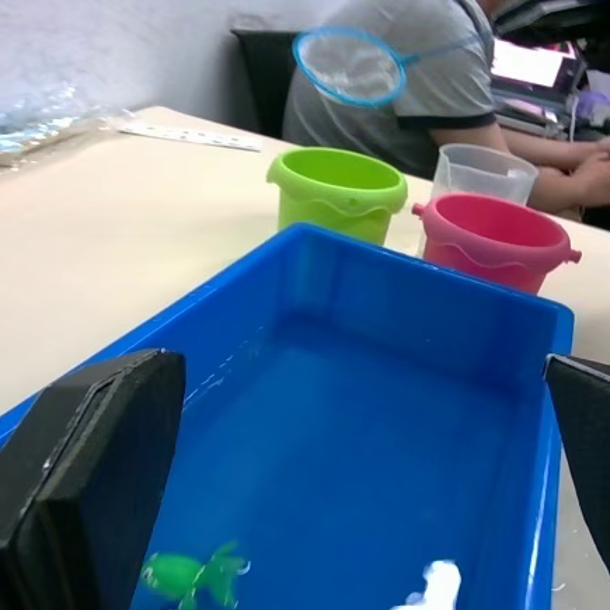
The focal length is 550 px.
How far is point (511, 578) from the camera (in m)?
0.188
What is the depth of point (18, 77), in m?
0.687
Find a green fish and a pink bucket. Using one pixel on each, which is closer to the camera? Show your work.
Green fish: at (175, 575), depth ≈ 21.9 cm
Pink bucket: at (471, 244), depth ≈ 39.8 cm
Depths: 21.9 < 39.8
Answer: green fish
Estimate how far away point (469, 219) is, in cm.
47.8
